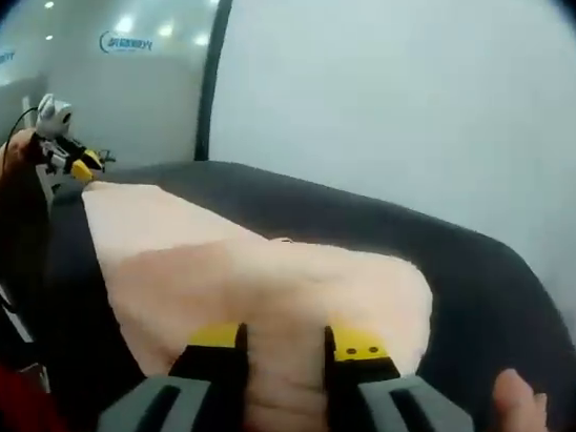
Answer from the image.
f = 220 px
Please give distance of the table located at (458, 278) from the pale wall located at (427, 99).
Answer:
It's about 48 centimetres.
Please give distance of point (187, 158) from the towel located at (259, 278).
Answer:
It's about 101 centimetres.
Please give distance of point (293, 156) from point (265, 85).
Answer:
It's about 31 centimetres.
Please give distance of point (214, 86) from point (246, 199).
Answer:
It's about 80 centimetres.
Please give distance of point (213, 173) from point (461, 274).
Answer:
It's about 64 centimetres.
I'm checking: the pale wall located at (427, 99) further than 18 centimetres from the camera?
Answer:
yes
